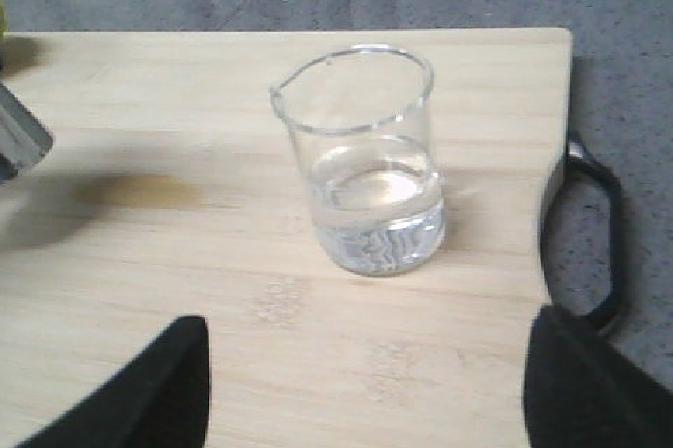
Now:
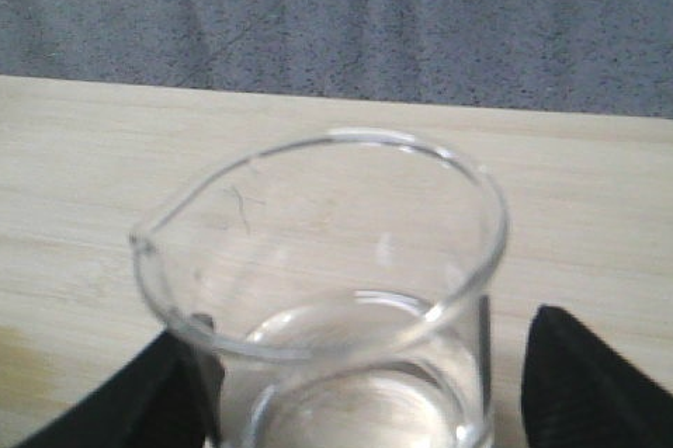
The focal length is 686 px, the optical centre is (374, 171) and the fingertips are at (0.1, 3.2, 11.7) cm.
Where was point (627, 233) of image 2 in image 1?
[521, 95]
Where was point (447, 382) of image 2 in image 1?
[413, 169]
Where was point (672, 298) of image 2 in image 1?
[543, 126]
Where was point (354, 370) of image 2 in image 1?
[371, 167]
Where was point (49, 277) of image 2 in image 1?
[178, 149]
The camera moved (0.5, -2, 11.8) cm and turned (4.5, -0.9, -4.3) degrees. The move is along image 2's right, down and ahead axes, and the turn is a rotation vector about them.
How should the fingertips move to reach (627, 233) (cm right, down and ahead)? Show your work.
Match in image 1: (521, 95)
Lens distortion: small
Corrected for the turn = (521, 95) rotated by (-4.5, 0.9, 4.3) degrees = (535, 161)
Shift in x = 535 - 627 = -92 px
Pixels from centre = 535 - 374 = 161 px
Depth = (focal length * move right - pixels from centre * move ahead) / shift = (686 * 0.5 - 161 * 11.8) / (-92) = (343 - 1899.8) / (-92) = -1556.8 / (-92) = 16.9 cm
Right of the camera = (x - centre x) * depth / focal length = (627 - 374) * 16.9 / 686 = 6.2 cm
Down from the camera = (y - centre y) * depth / focal length = (233 - 171) * 16.9 / 686 = 1.5 cm
From the fingertips = (right, down, depth) - fingertips = (6.2, 1.5, 16.9) - (0.1, 3.2, 11.7) = (6.1, -1.7, 5.2) cm
Between the fingers? no
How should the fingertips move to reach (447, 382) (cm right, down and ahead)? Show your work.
Match in image 1: (413, 169)
Lens distortion: small
Corrected for the turn = (413, 169) rotated by (-4.5, 0.9, 4.3) degrees = (422, 226)
Shift in y = 226 - 382 = -156 px
Pixels from centre = 226 - 171 = 55 px
Depth = (focal length * move down - pixels from centre * move ahead) / shift = (686 * (-2) - 55 * 11.8) / (-156) = (-1372 - 649) / (-156) = -2021 / (-156) = 13.0 cm
Right of the camera = (x - centre x) * depth / focal length = (447 - 374) * 13.0 / 686 = 1.4 cm
Down from the camera = (y - centre y) * depth / focal length = (382 - 171) * 13.0 / 686 = 4.0 cm
From the fingertips = (right, down, depth) - fingertips = (1.4, 4.0, 13.0) - (0.1, 3.2, 11.7) = (1.3, 0.8, 1.3) cm
Between the fingers? maybe
